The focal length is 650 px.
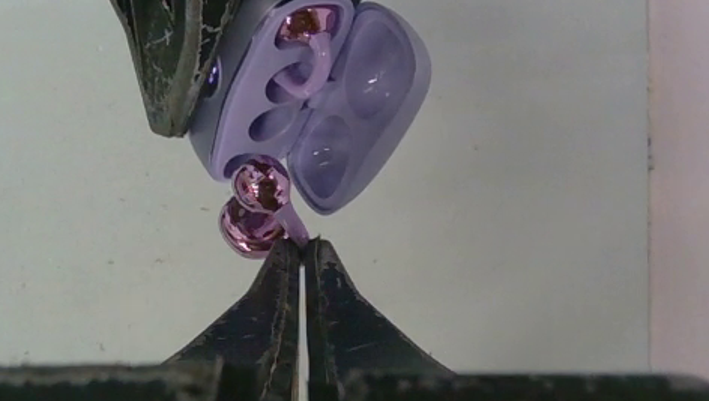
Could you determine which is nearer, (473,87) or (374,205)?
(374,205)

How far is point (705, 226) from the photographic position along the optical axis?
0.667 m

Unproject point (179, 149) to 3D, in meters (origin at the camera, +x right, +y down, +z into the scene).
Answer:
(-0.103, -0.030, 0.370)

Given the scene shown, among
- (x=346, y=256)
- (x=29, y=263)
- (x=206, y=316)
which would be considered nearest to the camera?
(x=29, y=263)

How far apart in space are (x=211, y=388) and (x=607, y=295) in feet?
2.251

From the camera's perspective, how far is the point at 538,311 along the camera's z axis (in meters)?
0.597

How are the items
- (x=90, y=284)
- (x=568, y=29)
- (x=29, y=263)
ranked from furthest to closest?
(x=568, y=29) → (x=90, y=284) → (x=29, y=263)

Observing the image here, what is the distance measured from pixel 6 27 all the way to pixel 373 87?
0.241 metres

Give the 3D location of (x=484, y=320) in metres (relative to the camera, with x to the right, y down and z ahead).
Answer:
(0.107, 0.100, 0.554)

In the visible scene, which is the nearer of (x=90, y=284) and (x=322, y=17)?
(x=322, y=17)

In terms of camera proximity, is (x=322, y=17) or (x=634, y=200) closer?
(x=322, y=17)

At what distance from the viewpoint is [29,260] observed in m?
0.327

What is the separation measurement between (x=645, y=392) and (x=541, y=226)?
571 millimetres

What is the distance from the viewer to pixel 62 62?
0.324 meters

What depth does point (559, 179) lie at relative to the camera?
59.3 centimetres

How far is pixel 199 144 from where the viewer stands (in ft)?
0.540

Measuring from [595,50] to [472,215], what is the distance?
0.682 feet

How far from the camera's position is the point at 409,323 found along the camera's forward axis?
1.641 ft

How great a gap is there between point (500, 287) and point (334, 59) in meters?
0.439

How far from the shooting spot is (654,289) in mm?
721

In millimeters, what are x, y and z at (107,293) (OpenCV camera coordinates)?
(-139, 52, 356)

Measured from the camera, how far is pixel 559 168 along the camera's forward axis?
59.0cm

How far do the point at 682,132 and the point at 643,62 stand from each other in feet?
0.265
